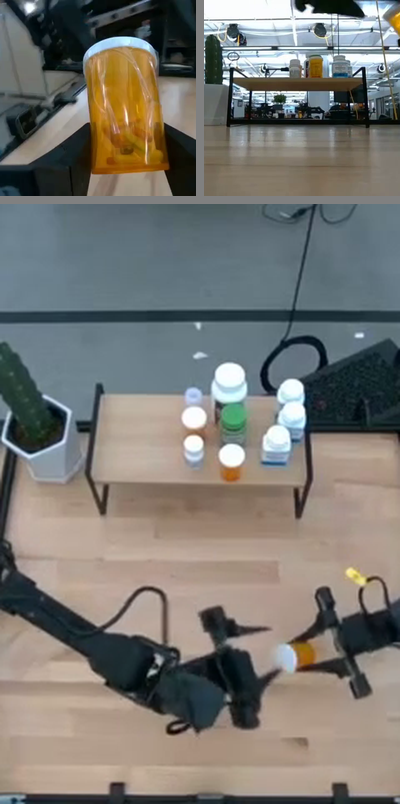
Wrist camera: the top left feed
Q: Any idea how wide the orange bottle at (124, 106) is? Tell me briefly.
A: That'd be about 1.5 inches.
Q: Length of the orange bottle at (124, 106)? Tell me briefly.
A: 2.7 inches, roughly.
Q: What's the camera depth reading for the orange bottle at (124, 106)? Tell me briefly.
A: 3.4 inches, roughly.
